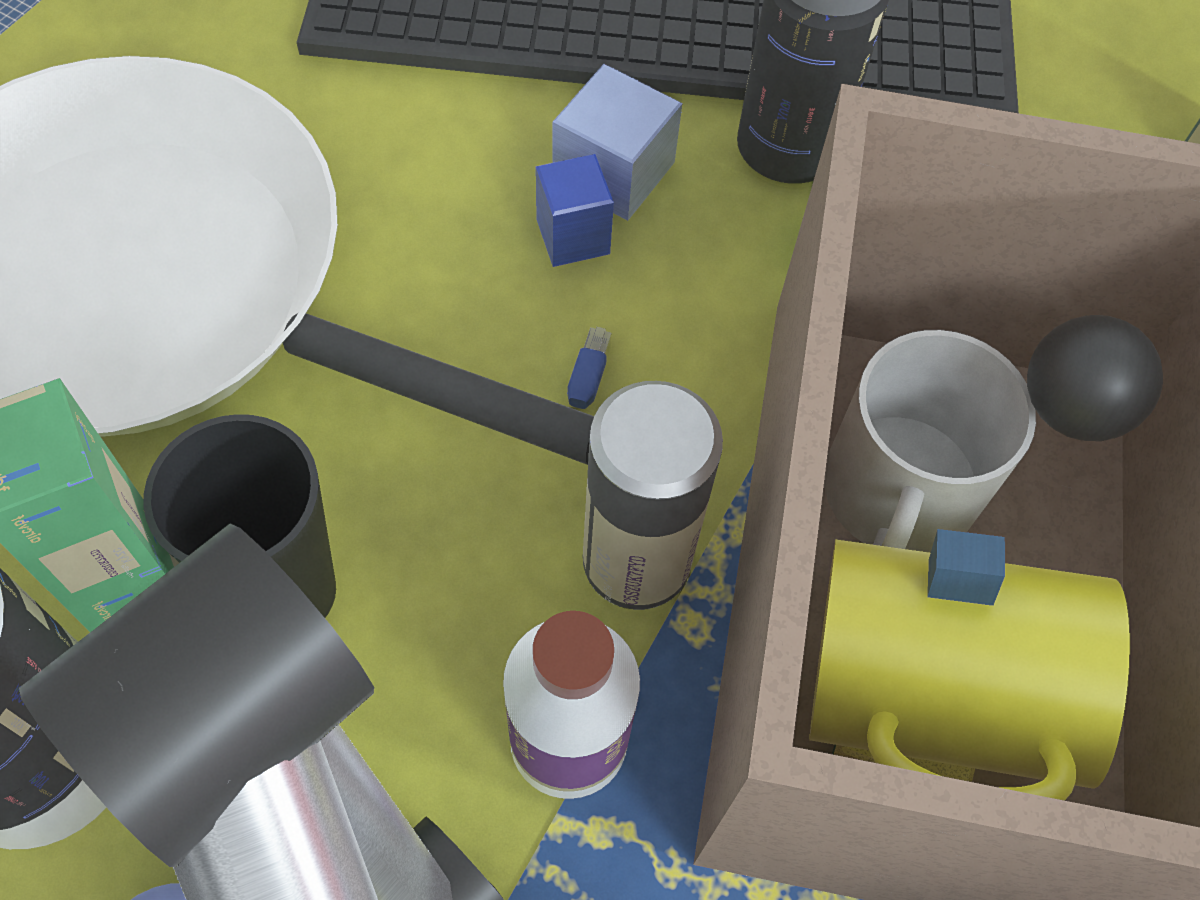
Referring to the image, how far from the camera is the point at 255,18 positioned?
0.768m

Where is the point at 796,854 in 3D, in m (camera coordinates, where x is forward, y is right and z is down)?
(0.482, 0.077, 0.158)

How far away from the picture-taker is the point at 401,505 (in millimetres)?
619

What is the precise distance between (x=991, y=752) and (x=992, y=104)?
0.420 m

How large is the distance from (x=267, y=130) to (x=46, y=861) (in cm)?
39.0

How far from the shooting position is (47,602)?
59.0 cm

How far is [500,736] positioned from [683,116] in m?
0.387

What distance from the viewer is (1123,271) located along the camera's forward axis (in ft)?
1.910

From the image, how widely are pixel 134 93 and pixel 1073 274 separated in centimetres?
51.4

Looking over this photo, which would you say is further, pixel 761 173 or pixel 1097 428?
pixel 761 173

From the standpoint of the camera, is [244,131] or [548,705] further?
[244,131]

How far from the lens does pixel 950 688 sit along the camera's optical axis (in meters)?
0.474

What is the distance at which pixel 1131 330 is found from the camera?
1.730 feet

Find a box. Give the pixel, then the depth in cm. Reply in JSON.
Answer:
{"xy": [72, 507], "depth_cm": 42.6}

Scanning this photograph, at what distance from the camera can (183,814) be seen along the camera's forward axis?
0.265 metres

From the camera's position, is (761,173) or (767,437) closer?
(767,437)

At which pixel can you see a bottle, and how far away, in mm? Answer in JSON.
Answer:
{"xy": [570, 704], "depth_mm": 462}

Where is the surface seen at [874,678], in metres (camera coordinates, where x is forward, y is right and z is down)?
(0.479, 0.106, 0.088)

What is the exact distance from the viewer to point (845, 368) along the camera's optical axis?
661 millimetres
